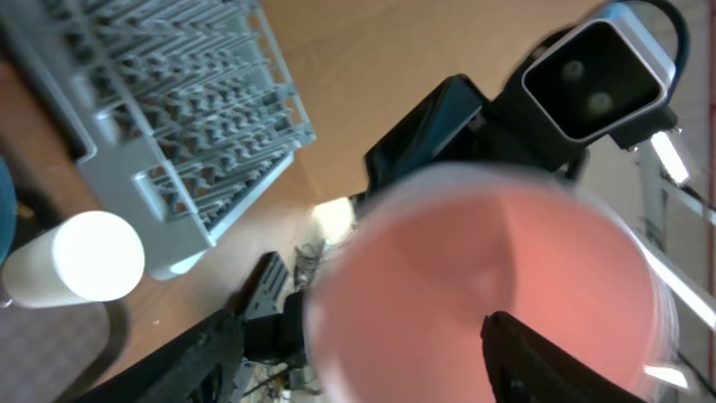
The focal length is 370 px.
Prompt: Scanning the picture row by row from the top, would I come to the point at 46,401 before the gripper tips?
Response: No

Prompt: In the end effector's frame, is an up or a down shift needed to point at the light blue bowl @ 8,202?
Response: Down

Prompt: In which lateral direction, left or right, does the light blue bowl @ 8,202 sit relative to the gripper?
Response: Left

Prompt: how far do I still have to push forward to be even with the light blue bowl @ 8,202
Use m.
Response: About 0.183 meters

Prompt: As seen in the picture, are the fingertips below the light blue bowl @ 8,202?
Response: Yes

